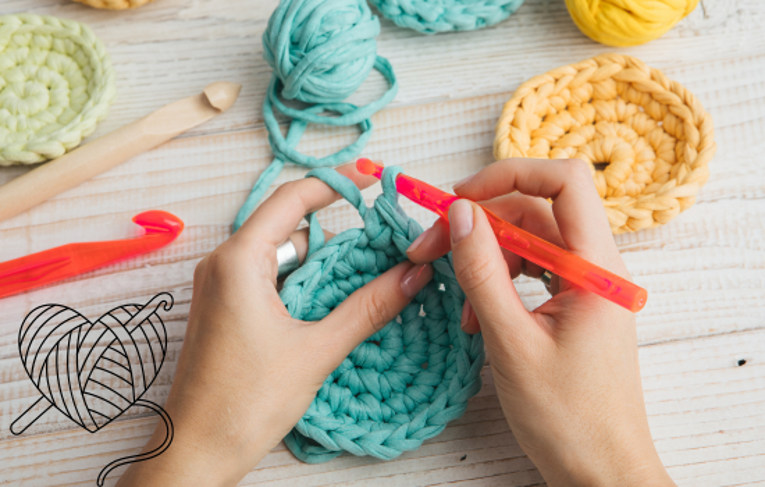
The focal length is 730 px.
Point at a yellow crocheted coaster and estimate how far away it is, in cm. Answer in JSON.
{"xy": [616, 135], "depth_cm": 35.0}
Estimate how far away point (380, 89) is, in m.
0.370
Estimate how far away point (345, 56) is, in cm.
33.2
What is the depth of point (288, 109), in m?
0.349
